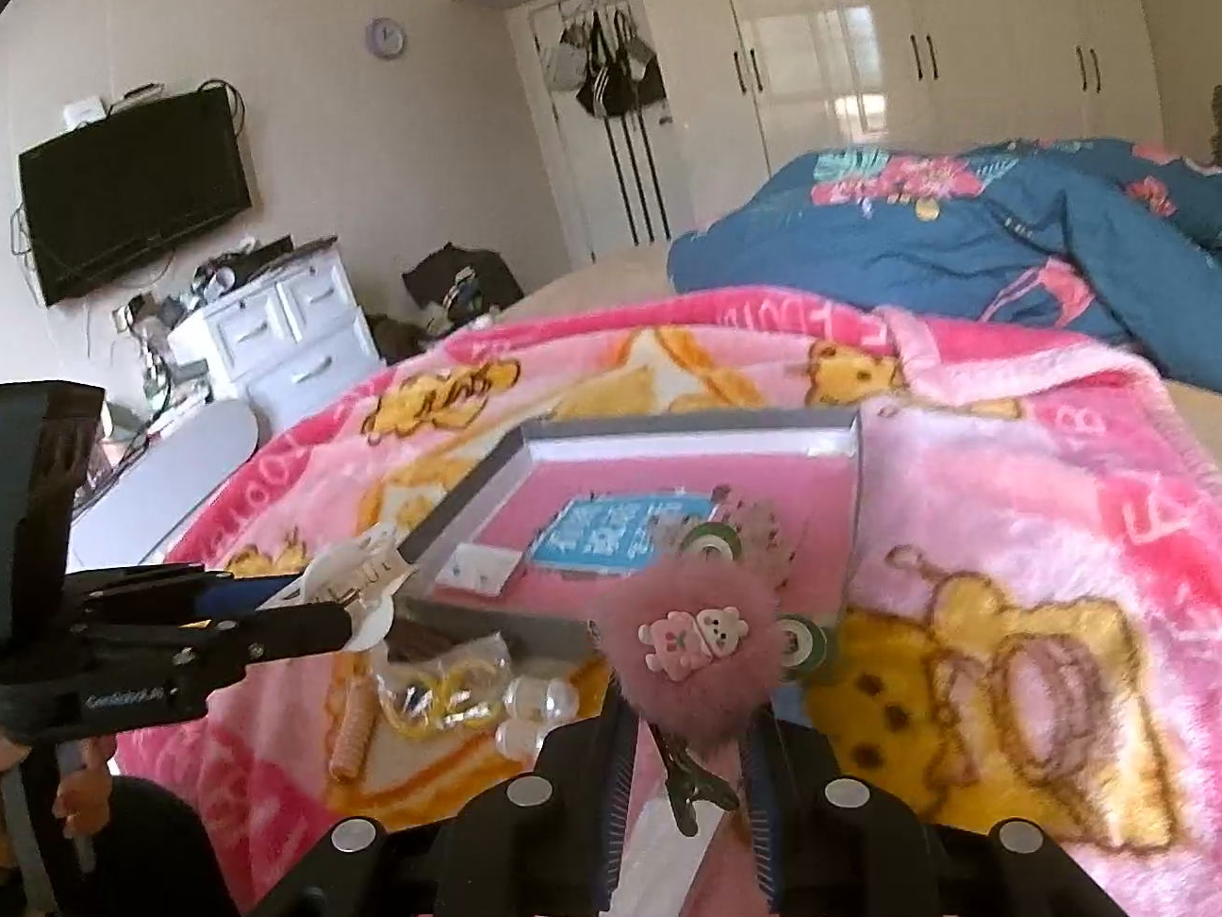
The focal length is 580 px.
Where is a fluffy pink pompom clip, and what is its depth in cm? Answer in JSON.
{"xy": [688, 635], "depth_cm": 9.7}
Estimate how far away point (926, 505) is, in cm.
35.4
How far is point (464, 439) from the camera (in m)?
0.60
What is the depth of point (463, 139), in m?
2.25
